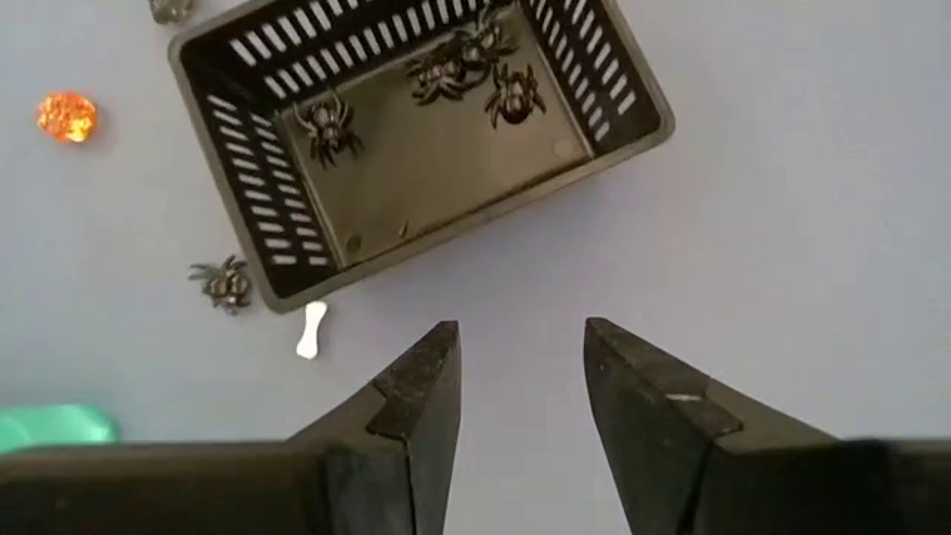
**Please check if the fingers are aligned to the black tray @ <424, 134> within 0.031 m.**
No

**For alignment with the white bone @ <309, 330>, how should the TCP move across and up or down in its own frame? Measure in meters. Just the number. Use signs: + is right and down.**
-0.085, 0.049

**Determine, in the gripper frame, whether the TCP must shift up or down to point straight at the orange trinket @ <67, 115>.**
up

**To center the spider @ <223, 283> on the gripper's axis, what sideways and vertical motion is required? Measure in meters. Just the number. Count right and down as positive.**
-0.127, 0.030

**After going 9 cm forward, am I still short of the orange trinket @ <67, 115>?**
Yes

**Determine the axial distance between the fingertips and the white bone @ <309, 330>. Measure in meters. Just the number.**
0.100

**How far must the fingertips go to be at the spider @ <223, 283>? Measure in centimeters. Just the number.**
17.1

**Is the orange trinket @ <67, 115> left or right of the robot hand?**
left

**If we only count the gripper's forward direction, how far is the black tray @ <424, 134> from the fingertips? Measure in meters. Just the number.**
0.135

